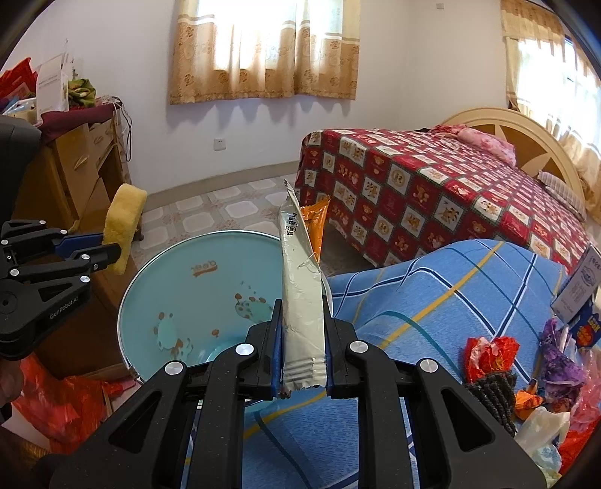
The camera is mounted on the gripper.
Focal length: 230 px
Prompt: Depth reading at the blue checked tabletop seen at (431, 301) (millimeters)? A rough figure will do.
Response: 203

Prompt: Quick sanity check: the long silver snack wrapper more than 130 millimetres out from the camera? True or false?
Response: False.

Prompt: Looking at this photo, is pixel (225, 129) or pixel (228, 56) farther from where the picture was taken?
Response: pixel (225, 129)

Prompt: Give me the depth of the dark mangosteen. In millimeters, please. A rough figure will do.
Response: Can't see any dark mangosteen.

Prompt: Find the real distance, not the image one, between pixel (186, 377) and pixel (484, 202). In millimeters, please. A rough figure will do.
Response: 713

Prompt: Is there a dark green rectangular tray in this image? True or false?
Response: False.

